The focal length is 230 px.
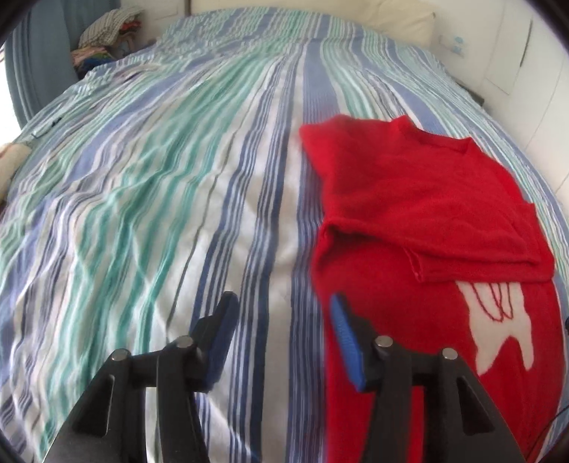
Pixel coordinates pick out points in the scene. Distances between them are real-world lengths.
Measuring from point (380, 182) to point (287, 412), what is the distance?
0.200 m

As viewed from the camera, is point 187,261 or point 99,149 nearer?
point 187,261

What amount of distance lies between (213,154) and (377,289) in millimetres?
188

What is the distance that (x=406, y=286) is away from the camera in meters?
0.143

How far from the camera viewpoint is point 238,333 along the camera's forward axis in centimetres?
12.1

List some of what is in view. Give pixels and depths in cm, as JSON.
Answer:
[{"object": "striped bed", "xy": [156, 185], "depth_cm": 18.2}]

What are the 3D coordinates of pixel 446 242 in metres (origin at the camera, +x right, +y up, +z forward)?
(0.143, -0.008, 0.167)

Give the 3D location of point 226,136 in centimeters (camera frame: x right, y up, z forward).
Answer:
(-6.3, 10.3, 23.1)

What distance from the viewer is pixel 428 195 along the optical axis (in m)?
0.201

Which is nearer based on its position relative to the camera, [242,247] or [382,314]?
[382,314]

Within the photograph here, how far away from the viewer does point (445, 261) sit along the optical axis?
154mm

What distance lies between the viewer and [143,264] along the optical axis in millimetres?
139

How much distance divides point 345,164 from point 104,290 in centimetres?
22.0

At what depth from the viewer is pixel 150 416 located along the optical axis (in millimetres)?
82

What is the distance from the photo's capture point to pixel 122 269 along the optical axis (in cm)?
13.4

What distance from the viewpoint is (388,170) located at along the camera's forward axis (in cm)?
21.3

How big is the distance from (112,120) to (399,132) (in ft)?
1.430
